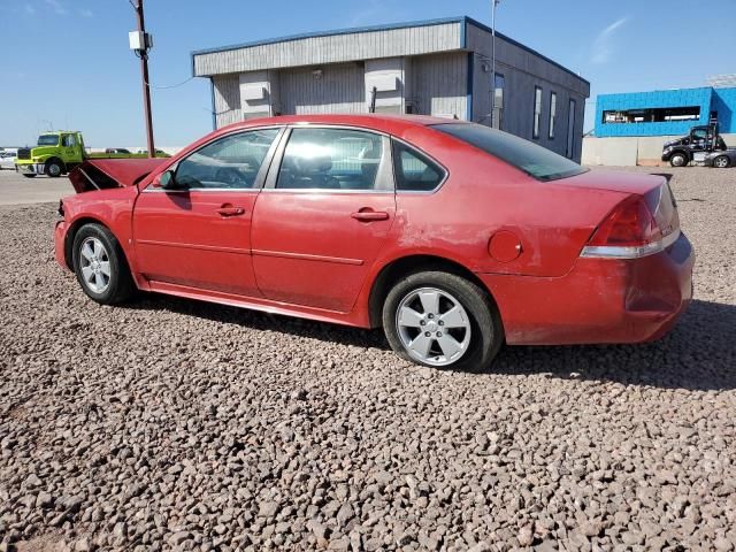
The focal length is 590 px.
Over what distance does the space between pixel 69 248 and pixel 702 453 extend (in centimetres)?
491

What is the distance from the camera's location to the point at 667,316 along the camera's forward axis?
3.06m

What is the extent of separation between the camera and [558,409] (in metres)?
3.05

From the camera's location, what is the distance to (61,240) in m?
5.18

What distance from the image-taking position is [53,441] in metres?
2.79

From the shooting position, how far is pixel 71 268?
205 inches

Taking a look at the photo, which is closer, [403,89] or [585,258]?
[585,258]

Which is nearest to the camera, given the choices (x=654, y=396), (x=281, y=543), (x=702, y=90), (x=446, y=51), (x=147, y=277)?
(x=281, y=543)

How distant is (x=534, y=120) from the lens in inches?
1067

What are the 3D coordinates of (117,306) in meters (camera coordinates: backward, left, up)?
(-4.98, 2.10, -0.26)

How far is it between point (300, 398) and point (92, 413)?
1066mm

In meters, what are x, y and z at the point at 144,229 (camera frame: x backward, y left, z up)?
(-4.52, 1.70, 0.35)

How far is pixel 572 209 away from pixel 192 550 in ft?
7.51

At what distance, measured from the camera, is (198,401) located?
3178mm

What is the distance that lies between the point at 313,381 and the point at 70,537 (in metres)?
1.55

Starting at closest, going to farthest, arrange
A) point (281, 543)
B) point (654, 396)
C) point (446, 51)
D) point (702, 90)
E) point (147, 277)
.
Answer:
point (281, 543)
point (654, 396)
point (147, 277)
point (446, 51)
point (702, 90)

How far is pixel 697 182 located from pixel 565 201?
20442mm

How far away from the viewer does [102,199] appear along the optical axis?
481 cm

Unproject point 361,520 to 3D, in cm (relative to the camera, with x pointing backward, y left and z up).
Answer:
(-222, 2, -91)

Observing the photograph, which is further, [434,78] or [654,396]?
[434,78]

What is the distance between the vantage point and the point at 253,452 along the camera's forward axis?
8.79 feet

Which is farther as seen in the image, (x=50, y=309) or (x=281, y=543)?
(x=50, y=309)

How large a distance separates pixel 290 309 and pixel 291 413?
1075 millimetres
